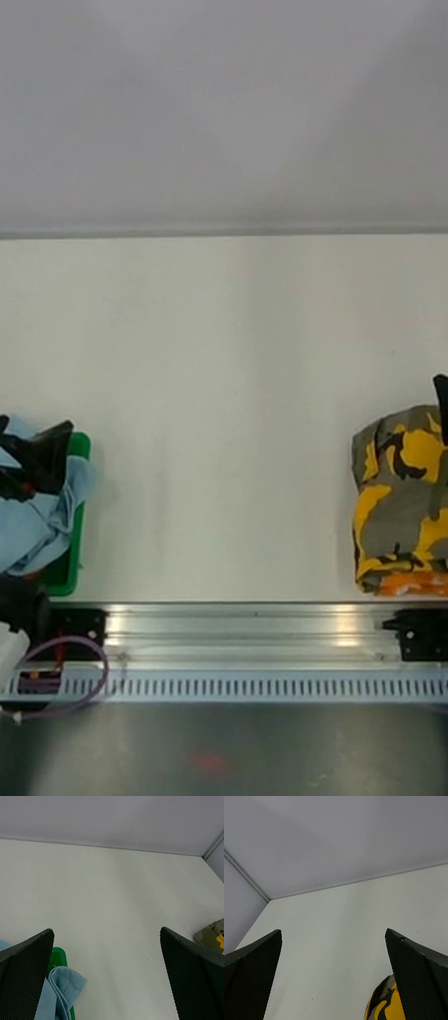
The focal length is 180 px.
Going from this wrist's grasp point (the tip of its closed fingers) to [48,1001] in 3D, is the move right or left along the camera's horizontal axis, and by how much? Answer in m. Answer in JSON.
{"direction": "left", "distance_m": 0.095}

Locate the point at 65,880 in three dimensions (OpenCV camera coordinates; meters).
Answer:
(-0.150, -0.088, 0.585)

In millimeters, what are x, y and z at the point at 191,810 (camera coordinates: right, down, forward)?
(338, -414, 781)

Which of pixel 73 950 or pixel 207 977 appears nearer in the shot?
pixel 207 977

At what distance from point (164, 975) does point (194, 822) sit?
707mm

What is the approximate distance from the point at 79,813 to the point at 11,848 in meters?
0.270

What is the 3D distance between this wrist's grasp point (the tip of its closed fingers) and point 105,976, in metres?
0.319

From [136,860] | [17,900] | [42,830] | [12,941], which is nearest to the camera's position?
[12,941]

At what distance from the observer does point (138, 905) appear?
2.010 feet

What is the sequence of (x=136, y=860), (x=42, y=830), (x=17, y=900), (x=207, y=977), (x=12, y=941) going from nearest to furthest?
1. (x=207, y=977)
2. (x=12, y=941)
3. (x=17, y=900)
4. (x=42, y=830)
5. (x=136, y=860)

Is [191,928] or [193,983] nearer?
[193,983]

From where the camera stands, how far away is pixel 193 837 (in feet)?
2.966

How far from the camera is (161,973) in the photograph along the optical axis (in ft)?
1.582

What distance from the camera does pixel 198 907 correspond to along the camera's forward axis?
70.0 centimetres

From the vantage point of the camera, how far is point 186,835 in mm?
886

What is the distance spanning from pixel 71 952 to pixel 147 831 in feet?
2.049

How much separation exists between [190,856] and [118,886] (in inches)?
20.61

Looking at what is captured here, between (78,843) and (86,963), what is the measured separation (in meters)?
0.518

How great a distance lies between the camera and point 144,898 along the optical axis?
0.643m

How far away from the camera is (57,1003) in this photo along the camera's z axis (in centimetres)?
29.9

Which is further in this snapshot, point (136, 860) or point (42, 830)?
point (136, 860)

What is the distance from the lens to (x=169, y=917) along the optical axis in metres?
0.620

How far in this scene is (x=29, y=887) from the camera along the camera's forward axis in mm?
526

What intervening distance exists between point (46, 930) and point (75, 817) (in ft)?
2.104

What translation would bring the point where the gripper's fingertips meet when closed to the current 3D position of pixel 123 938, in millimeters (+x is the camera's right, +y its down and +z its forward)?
(37, 66, 365)

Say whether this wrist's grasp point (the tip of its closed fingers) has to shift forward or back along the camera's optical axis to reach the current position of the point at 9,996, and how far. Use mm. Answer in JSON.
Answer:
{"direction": "back", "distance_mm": 68}

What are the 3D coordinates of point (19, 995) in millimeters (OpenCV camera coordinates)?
(-47, 44, 90)
